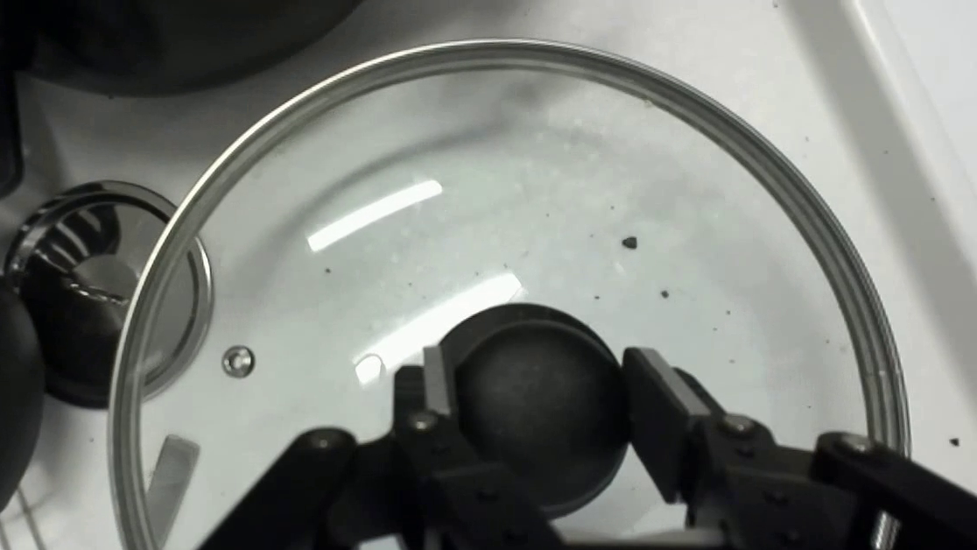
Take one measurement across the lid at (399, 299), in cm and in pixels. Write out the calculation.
Actual span ≈ 23.4 cm
Opposite edges: (118, 355), (832, 215)
Span in the image = √((832 - 118)² + (355 - 215)²) = 728 px
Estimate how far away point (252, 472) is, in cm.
28.6
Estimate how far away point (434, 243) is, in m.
0.282
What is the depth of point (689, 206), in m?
0.271
